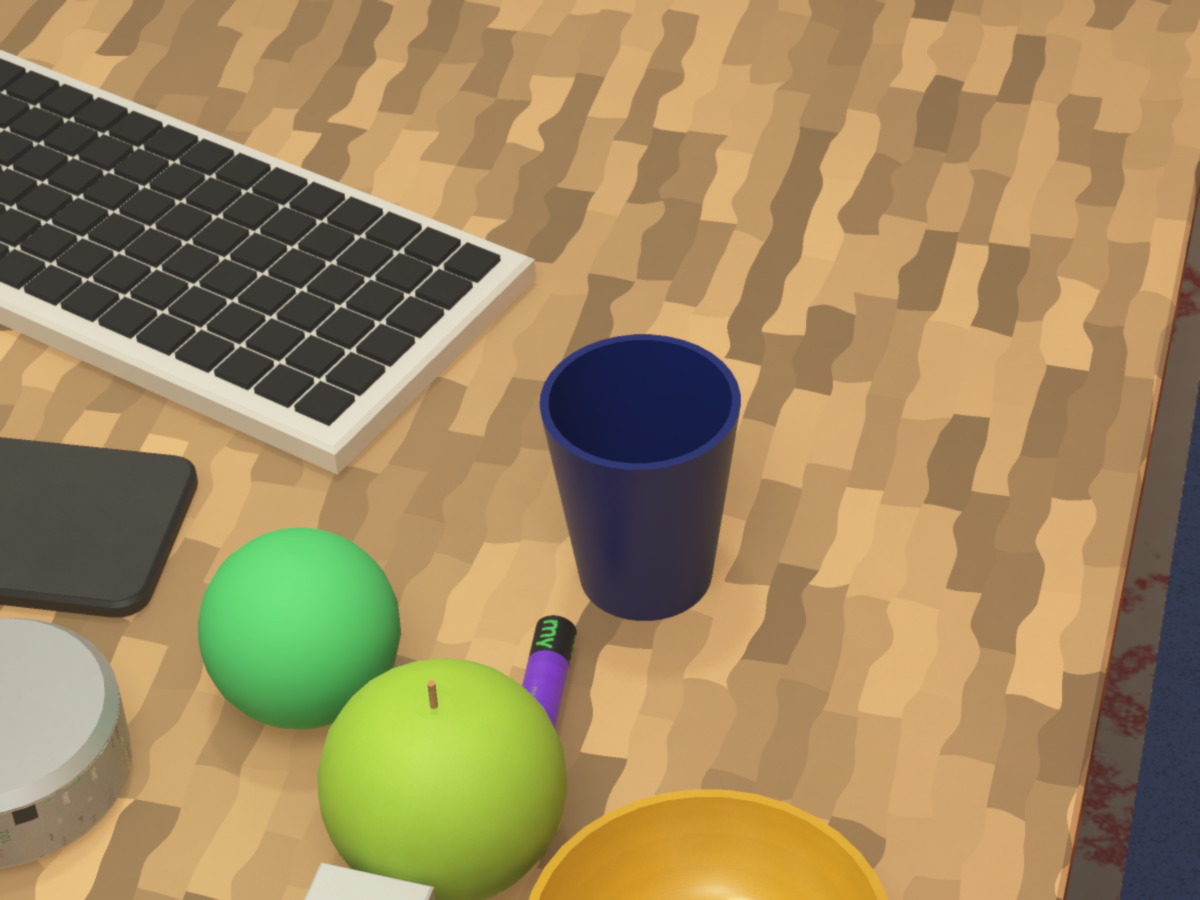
Is the battery at pixel column 550, row 663 nearer than 200 cm to the camera or not? yes
What's the distance to pixel column 530, row 741 from the camera position? 83.6 cm
If I'm looking through this camera, how far away is the ball at pixel column 297, row 626? 87.7 cm
Which is more close to camera, the cup at pixel column 642, row 508 or pixel column 79, row 356? the cup at pixel column 642, row 508
Estimate depth: pixel column 39, row 8. 124.0 cm
